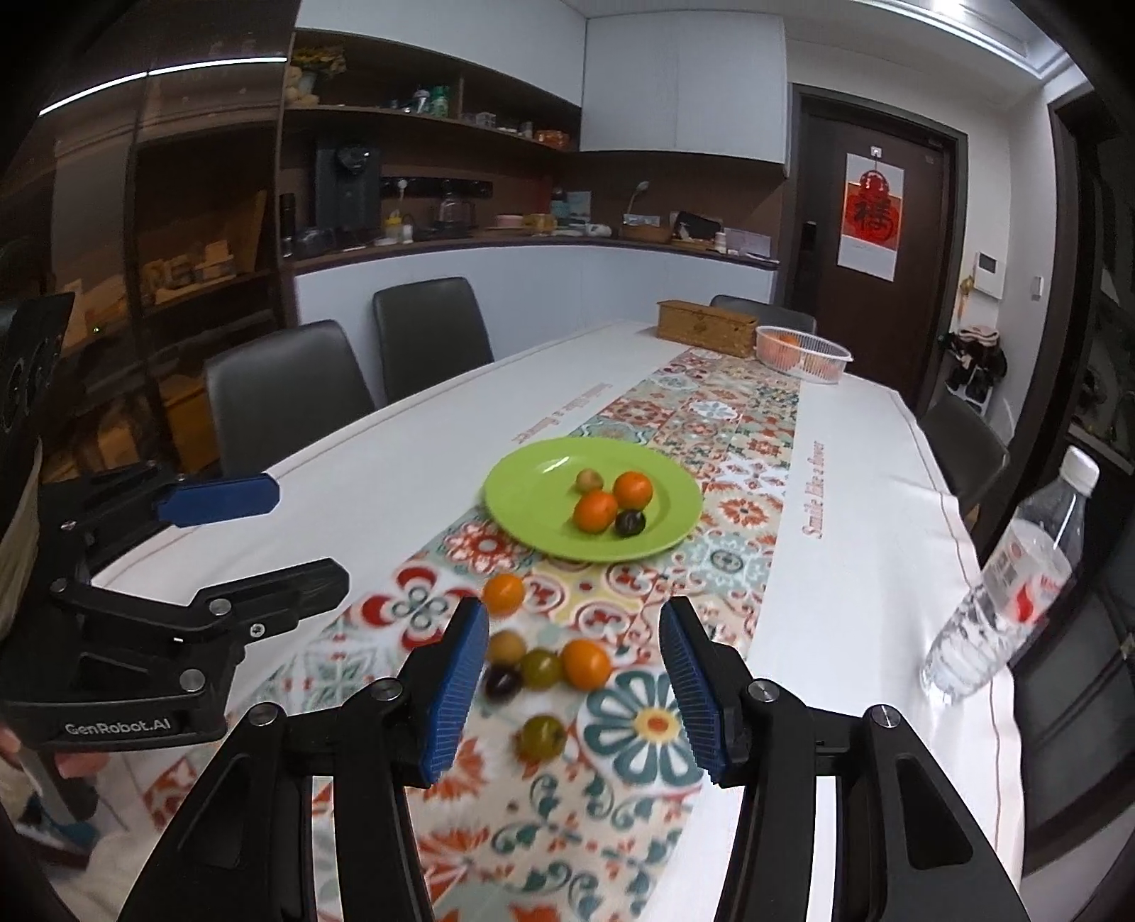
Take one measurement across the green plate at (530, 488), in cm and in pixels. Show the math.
Physical size ≈ 21.5 cm
Opposite edges: (484, 494), (702, 505)
Size in the image = √((702 − 484)² + (505 − 494)²) = 218 px
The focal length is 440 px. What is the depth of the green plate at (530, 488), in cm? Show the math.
Distance = focal length × physical size ÷ size in the image = 440 × 21.5 ÷ 218 = 43.4 cm
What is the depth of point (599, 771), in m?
0.220
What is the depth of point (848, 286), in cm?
181.5
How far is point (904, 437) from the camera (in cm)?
68.2
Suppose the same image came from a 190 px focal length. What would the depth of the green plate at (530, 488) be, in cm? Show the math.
Distance = focal length × physical size ÷ size in the image = 190 × 21.5 ÷ 218 = 18.7 cm
